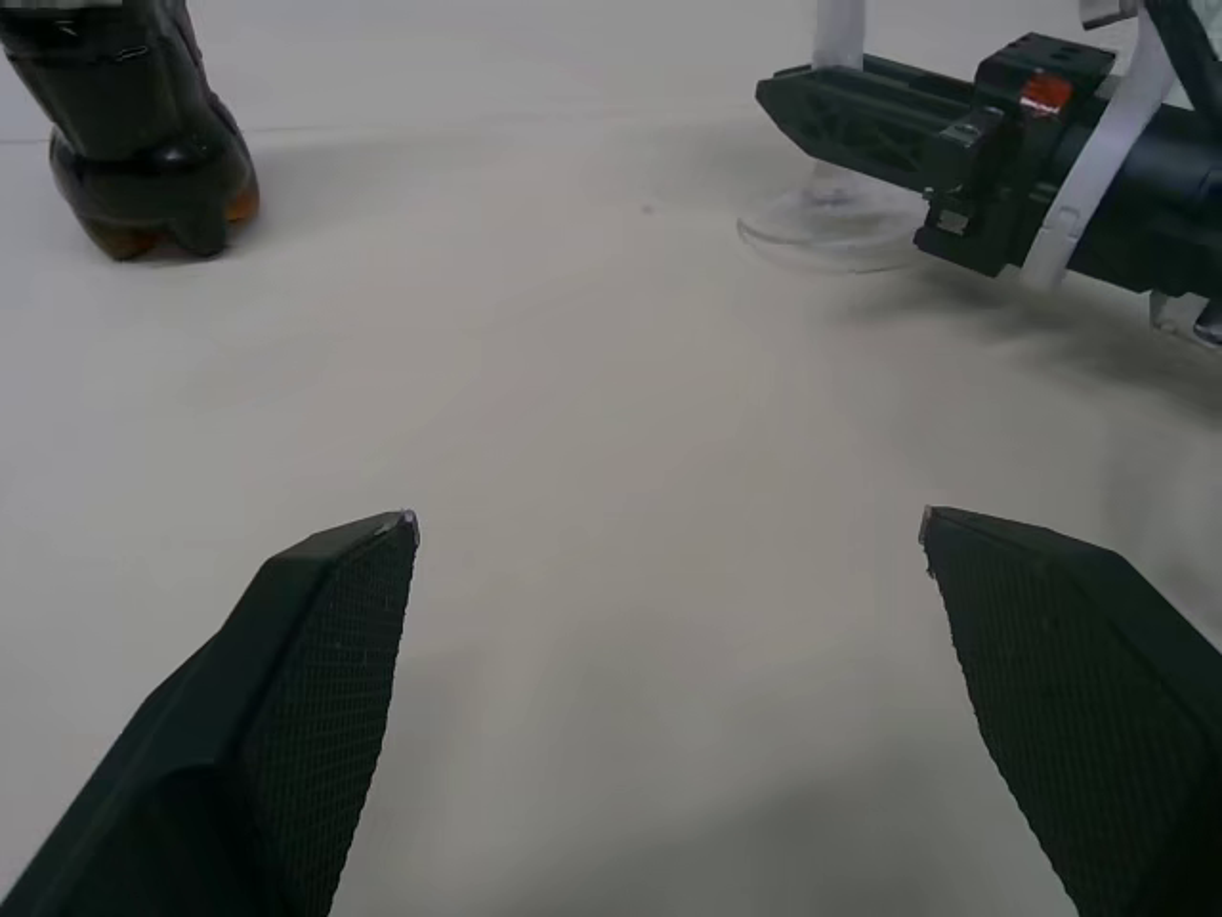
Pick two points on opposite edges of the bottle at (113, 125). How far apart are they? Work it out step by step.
True span ≈ 5.0 cm
Endpoints: (50, 151), (209, 87)
Apparent span = sqrt((209 - 50)^2 + (151 - 87)^2) = 171 px
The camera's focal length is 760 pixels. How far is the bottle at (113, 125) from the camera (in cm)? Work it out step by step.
Distance = focal length * true span / apparent span = 760 * 5.0 / 171 = 22.2 cm
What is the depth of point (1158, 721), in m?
0.062
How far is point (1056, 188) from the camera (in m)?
0.207
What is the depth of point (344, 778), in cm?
7.5
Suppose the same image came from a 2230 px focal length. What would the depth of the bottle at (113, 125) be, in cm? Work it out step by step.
Distance = focal length * true span / apparent span = 2230 * 5.0 / 171 = 65.2 cm
